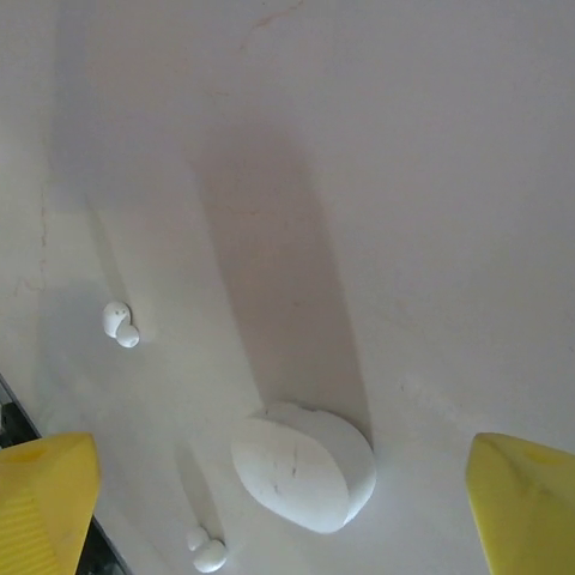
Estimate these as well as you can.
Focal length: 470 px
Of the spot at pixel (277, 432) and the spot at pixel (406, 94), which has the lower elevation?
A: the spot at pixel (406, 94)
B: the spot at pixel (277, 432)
A: the spot at pixel (406, 94)
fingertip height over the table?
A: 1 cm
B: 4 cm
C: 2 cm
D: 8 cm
D: 8 cm
